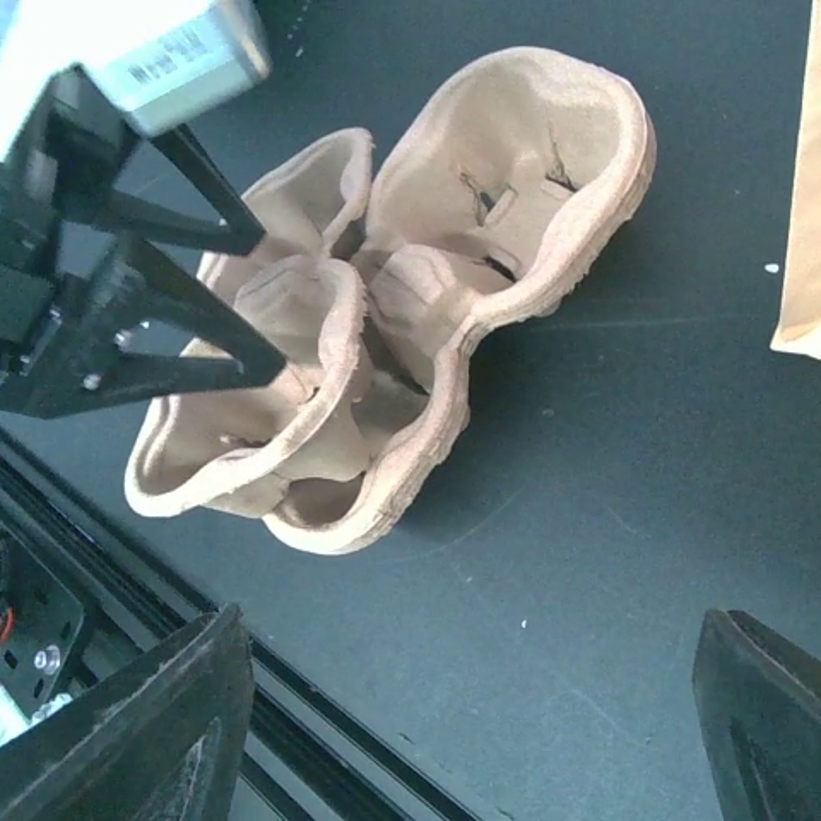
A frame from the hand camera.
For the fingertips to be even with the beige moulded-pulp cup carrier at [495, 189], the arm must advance 9.4in.
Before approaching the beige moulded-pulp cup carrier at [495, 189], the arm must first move 0.5in to the right and 1.2in up.
